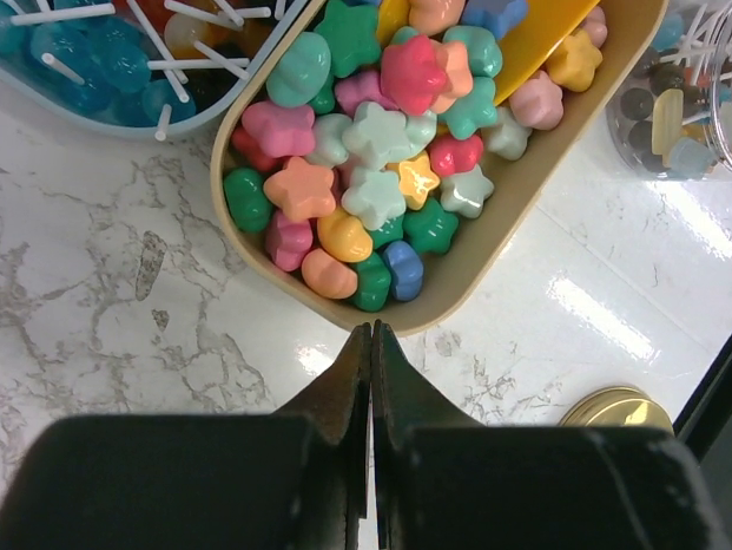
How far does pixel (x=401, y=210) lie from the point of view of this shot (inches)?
6.5in
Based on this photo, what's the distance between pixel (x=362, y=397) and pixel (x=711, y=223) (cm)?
26.2cm
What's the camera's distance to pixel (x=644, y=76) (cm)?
20.7cm
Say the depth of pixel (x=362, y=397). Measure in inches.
3.5in
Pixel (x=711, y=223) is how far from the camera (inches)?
10.0in
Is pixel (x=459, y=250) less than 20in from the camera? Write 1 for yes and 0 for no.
1
